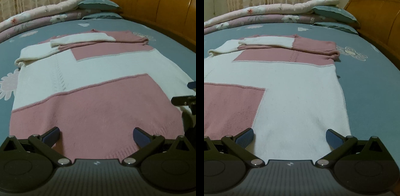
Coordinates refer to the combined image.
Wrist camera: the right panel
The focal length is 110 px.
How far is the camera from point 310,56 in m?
0.307

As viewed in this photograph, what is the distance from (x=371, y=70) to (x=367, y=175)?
1.204ft

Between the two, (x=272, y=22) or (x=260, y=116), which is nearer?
(x=260, y=116)

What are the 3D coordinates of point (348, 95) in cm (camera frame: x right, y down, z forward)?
(9.3, -0.5, 21.0)

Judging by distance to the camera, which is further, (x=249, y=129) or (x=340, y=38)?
(x=340, y=38)

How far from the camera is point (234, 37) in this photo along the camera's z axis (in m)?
0.489

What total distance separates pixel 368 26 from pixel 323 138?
3.357ft

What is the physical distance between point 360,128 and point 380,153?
4.40 inches

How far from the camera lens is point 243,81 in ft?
0.681

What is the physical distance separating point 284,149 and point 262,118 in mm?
56

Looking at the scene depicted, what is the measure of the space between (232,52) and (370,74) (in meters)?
0.468

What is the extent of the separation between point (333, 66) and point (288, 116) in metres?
0.178

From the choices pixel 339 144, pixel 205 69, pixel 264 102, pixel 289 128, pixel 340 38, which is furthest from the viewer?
pixel 340 38

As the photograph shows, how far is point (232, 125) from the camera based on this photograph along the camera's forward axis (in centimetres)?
14.1

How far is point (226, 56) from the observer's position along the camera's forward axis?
0.294 m

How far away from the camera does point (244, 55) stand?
29.5cm

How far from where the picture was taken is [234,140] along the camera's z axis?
0.081 meters

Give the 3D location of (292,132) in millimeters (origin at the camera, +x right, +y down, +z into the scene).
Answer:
(-13, 46, 148)

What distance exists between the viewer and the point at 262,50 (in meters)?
0.324

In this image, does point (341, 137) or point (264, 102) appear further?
point (264, 102)

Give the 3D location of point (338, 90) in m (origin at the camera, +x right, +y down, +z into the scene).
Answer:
(0.072, -0.015, 0.210)

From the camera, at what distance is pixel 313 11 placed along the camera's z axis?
0.819 m

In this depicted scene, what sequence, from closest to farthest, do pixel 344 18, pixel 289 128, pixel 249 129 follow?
pixel 249 129 < pixel 289 128 < pixel 344 18
